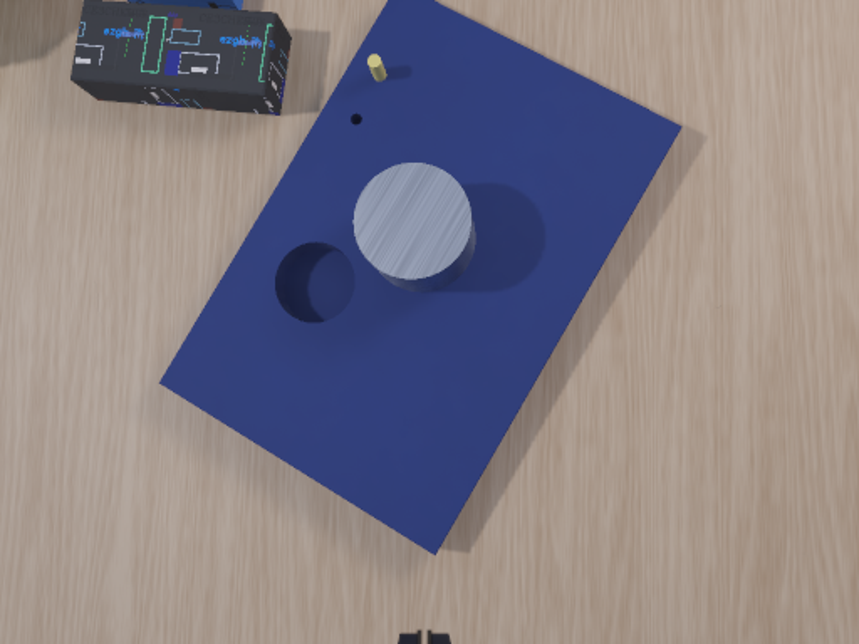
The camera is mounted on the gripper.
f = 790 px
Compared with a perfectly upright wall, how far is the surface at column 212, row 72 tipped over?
90°
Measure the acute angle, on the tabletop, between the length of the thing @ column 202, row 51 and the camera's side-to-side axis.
7°
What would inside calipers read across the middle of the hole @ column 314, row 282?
3.6 cm
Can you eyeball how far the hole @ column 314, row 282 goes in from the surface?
1.5 cm
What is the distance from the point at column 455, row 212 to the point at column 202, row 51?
14.3 cm
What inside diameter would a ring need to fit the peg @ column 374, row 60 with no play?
0.6 cm
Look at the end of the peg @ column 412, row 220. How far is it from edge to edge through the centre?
4.6 cm
